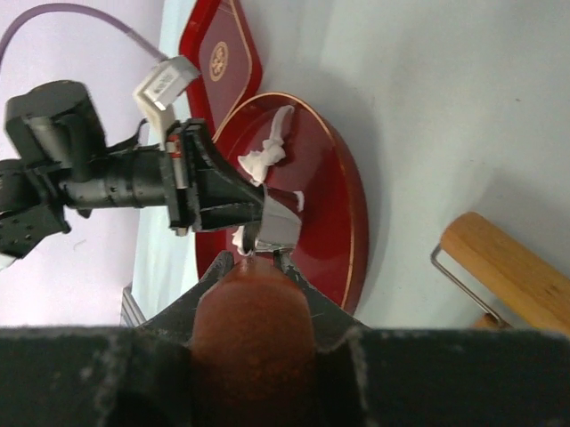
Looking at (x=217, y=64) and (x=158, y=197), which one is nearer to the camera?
(x=158, y=197)

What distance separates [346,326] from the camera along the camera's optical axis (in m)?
0.08

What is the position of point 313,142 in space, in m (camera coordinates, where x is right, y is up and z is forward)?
(0.026, 0.069, 0.376)

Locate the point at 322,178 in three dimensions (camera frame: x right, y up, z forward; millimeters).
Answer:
(34, 33, 363)

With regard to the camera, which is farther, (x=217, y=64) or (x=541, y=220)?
(x=217, y=64)

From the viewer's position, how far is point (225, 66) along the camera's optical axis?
532 millimetres

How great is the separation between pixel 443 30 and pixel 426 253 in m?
0.16

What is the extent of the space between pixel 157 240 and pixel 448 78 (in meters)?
0.62

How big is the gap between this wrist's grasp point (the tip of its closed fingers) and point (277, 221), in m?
0.20

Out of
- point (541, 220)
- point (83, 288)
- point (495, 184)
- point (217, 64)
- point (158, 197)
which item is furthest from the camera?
point (83, 288)

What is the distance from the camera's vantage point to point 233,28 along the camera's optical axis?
20.43 inches

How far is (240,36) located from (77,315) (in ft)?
2.55

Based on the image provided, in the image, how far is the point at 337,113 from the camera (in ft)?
1.16

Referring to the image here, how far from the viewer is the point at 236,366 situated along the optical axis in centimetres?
6.1

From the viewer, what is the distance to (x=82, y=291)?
0.90 metres

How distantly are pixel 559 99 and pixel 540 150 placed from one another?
28 mm

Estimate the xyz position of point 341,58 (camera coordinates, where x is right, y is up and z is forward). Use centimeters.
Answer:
(5.1, 14.2, 35.3)

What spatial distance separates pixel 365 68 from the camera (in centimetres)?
32.9

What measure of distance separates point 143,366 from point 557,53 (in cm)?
26.4

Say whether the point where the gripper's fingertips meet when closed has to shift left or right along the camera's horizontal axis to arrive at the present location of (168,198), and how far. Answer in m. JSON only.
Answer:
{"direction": "left", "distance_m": 0.093}

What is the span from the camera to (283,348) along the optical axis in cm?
6.4

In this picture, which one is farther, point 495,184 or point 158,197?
point 158,197

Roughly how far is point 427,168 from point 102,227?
807 millimetres

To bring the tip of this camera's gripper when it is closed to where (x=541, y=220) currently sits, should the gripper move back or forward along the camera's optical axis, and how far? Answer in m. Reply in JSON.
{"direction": "forward", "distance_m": 0.072}

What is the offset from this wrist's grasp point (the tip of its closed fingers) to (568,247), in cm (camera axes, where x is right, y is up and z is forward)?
(16.0, 0.0, 6.1)

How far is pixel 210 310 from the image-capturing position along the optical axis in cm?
6.8

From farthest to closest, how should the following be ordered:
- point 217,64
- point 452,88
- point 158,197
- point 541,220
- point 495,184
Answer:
1. point 217,64
2. point 158,197
3. point 452,88
4. point 495,184
5. point 541,220
